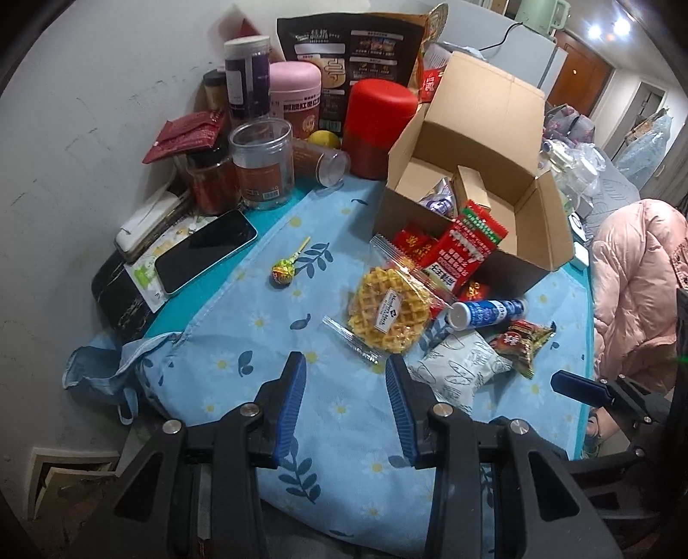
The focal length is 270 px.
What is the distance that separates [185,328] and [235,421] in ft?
0.79

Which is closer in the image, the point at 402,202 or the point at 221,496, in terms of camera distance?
the point at 221,496

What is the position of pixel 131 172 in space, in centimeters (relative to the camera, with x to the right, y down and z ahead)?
(-31.7, -17.7, 27.2)

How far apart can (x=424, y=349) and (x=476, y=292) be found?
95mm

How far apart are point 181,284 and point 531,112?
0.69 meters

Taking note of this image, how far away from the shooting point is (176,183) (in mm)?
327

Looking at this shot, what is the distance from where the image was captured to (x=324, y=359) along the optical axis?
0.865 ft

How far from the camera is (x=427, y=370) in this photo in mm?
239

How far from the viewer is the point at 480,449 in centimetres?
6.1

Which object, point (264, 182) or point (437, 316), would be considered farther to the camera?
point (264, 182)

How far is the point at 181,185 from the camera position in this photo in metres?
0.33

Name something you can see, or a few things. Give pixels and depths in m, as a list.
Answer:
- wrapped waffle [389,315]: 0.252 m
- purple-and-white packet [441,197]: 0.335 m
- lollipop [286,268]: 0.286 m
- desk [275,326]: 0.273 m

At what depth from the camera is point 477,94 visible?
0.35 m

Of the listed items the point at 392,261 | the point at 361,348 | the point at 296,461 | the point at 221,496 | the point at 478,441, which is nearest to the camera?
the point at 221,496

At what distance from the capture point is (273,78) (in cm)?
29.0

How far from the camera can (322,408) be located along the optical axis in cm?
23.9

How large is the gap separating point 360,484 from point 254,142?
1.439 ft

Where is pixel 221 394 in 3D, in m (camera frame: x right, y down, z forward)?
(-0.121, 0.104, 0.230)
